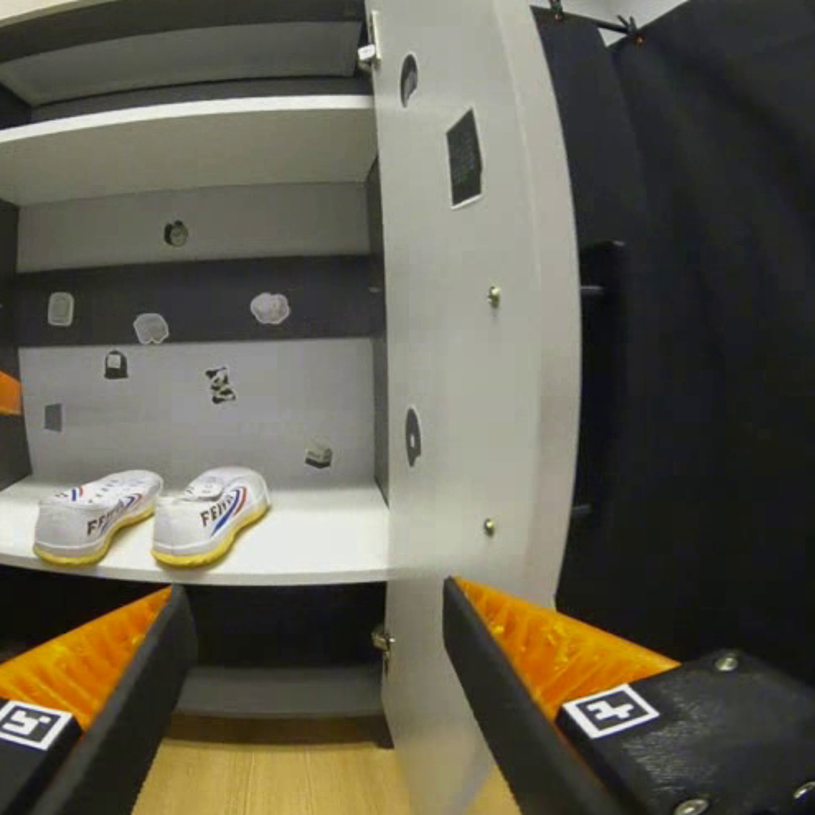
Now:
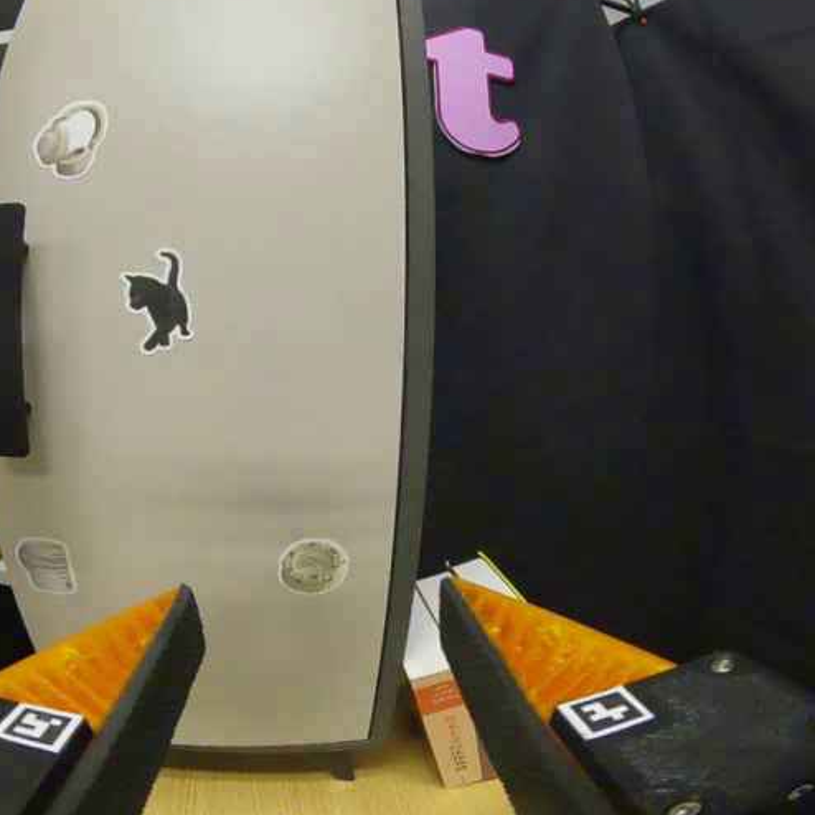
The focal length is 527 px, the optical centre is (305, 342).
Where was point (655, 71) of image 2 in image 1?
[651, 92]
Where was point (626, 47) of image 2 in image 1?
[623, 68]
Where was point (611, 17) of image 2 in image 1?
[608, 39]
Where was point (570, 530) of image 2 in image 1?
[590, 527]
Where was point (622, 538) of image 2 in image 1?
[640, 533]
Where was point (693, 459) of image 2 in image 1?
[701, 458]
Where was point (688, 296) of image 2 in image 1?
[691, 307]
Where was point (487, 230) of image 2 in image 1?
hidden
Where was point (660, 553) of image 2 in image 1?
[676, 546]
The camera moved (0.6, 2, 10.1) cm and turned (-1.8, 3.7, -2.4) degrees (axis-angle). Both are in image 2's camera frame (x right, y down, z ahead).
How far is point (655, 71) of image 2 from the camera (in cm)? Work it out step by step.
Same point in image 1: (651, 92)
Lens distortion: too large to triangulate
Estimated depth ≈ 75.5 cm
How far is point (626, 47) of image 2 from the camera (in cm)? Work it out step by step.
Same point in image 1: (623, 68)
Lens distortion: too large to triangulate
Estimated depth ≈ 81.1 cm
